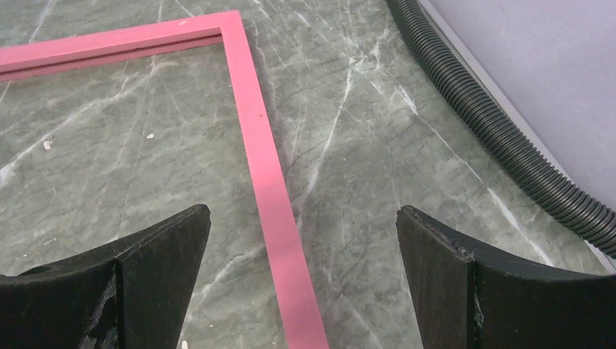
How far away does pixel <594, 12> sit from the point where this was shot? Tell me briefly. About 21.3 centimeters.
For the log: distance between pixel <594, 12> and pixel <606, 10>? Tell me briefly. Approximately 0.7 centimeters.
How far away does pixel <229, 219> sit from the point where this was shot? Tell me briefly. Roughly 22.0 centimeters from the viewpoint.
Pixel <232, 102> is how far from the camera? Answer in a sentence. Its depth is about 26.8 centimeters.
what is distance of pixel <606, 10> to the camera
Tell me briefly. Depth: 20.6 centimeters.
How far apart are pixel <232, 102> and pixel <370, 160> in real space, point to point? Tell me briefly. Somewhere around 12.2 centimeters.
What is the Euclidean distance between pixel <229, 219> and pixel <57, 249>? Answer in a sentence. I get 11.1 centimeters.
